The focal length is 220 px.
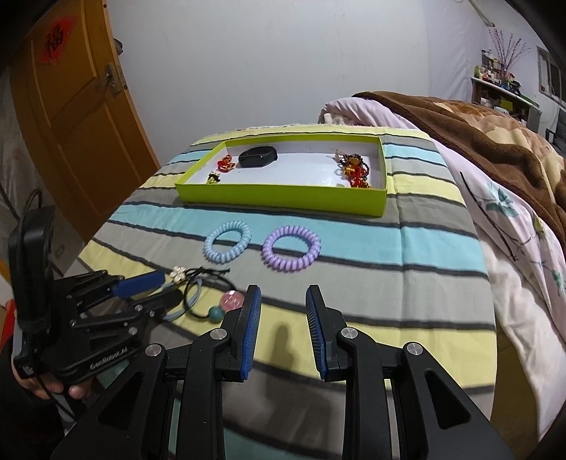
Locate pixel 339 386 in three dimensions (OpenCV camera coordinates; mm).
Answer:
(38, 98, 115)

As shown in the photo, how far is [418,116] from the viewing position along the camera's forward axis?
468 millimetres

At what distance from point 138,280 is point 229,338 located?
15.9 cm

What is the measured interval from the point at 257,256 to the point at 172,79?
4.451 feet

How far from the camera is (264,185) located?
0.758 ft

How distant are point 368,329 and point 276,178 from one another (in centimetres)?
23.0

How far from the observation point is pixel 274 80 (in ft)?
3.505

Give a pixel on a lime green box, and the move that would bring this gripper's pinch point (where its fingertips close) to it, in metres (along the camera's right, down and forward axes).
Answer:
[279,196], offset (-0.003, -0.081, 0.108)

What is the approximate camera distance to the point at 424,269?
0.158 metres

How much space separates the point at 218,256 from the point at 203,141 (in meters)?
0.449

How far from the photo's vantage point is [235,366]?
6.6cm

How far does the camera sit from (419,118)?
0.466m

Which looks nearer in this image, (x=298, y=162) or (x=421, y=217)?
(x=421, y=217)

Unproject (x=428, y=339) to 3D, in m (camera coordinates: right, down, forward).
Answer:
(0.106, 0.074, 0.118)

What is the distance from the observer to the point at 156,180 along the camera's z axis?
0.406 metres

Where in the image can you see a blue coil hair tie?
[227, 246]

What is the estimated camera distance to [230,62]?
0.936m

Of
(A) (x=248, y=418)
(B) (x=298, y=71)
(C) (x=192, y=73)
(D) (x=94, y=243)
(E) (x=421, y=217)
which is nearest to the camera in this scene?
(A) (x=248, y=418)

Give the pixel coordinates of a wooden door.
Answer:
(71, 117)

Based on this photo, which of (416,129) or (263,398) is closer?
(263,398)
